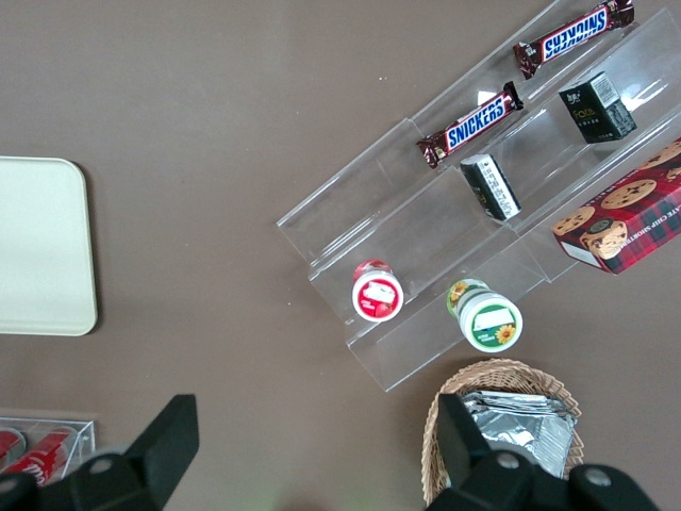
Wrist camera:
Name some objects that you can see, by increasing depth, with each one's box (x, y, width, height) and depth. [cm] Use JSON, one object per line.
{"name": "white round container", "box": [447, 279, 75, 74], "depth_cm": 37.0}
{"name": "white round container", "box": [352, 260, 52, 63], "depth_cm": 40.3}
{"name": "chocolate candy bar", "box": [461, 154, 59, 67], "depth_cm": 43.2}
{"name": "chocolate candy bar", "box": [417, 82, 107, 86], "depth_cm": 50.7}
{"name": "clear plastic bin", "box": [347, 106, 334, 285], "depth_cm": 51.9}
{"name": "silver foil package", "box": [463, 391, 114, 87], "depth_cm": 58.2}
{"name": "clear plastic bin", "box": [310, 11, 371, 312], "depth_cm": 58.3}
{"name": "clear plastic bin", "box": [278, 0, 358, 266], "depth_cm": 58.4}
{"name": "clear plastic tiered shelf", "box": [278, 0, 403, 391], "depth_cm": 59.1}
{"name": "wicker basket", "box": [421, 359, 163, 146], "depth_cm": 62.4}

